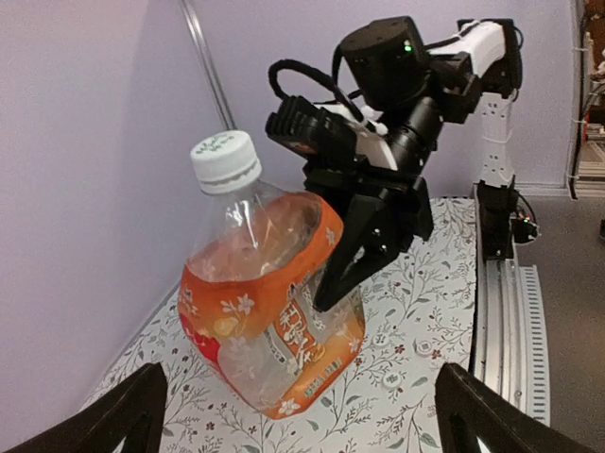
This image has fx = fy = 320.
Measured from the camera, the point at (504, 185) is 54.5 cm away.
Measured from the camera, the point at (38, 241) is 49.9 cm away.
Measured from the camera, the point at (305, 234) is 17.2 cm away.
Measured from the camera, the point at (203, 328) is 15.7 cm away.
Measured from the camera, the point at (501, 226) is 61.7 cm away.
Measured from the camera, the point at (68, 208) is 56.2 cm away.
